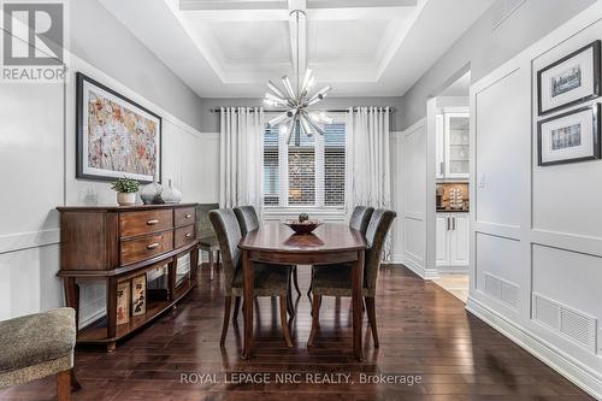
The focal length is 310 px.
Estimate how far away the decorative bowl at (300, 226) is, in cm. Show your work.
Edge pixels: (285, 225), (321, 223)
Physical size ~ 32.0 cm
Size in the image = sqrt((321 - 285)**2 + (225 - 223)**2) = 36 px
Depth = focal length * physical size / size in the image = 310 * 32.0 / 36 = 275.6 cm
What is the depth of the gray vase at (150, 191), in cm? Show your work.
Edge pixels: (139, 193), (161, 193)
Physical size ~ 21.2 cm
Size in the image = 161 - 139 = 22 px
Depth = focal length * physical size / size in the image = 310 * 21.2 / 22 = 298.7 cm
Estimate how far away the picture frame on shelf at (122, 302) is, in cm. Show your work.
Edge pixels: (123, 282), (123, 324)
Physical size ~ 32.7 cm
Size in the image = 324 - 282 = 42 px
Depth = focal length * physical size / size in the image = 310 * 32.7 / 42 = 241.4 cm
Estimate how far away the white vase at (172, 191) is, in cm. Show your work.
Edge pixels: (170, 178), (170, 203)
Physical size ~ 24.3 cm
Size in the image = 203 - 178 = 25 px
Depth = focal length * physical size / size in the image = 310 * 24.3 / 25 = 301.3 cm
